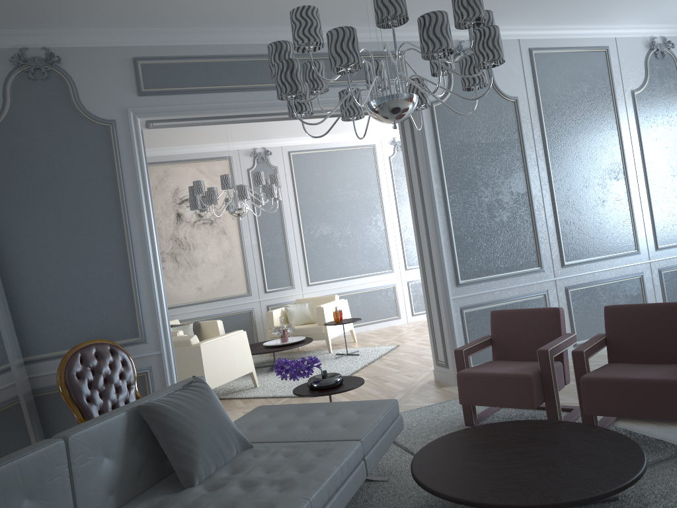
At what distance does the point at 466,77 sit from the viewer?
8.31 ft

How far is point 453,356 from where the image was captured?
4471 millimetres

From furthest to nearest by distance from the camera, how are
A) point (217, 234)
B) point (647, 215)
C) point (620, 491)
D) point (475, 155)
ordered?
point (217, 234) → point (647, 215) → point (475, 155) → point (620, 491)

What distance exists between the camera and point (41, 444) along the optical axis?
1813mm

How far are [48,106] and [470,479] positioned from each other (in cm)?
322

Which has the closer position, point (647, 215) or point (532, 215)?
point (532, 215)

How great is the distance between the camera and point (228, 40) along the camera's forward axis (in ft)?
13.2

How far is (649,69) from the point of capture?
17.4ft

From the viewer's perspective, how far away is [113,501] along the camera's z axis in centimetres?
203

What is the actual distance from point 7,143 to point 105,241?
81 centimetres

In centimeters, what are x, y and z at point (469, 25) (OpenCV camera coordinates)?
(50, -83, 223)

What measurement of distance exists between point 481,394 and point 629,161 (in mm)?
3031

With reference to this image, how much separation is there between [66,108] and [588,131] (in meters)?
4.08

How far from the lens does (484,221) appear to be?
4625mm

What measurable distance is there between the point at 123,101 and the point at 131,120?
133mm

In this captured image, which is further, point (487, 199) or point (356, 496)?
point (487, 199)

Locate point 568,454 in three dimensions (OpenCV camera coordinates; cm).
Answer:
(88, 81, 225)

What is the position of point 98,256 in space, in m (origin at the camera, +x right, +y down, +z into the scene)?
(-1.51, 0.08, 3.68)

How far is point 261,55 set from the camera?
4.10m

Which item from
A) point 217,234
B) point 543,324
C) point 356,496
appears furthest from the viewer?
point 217,234

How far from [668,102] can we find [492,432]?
13.6 feet

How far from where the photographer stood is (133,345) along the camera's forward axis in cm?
372

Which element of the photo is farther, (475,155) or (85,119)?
(475,155)
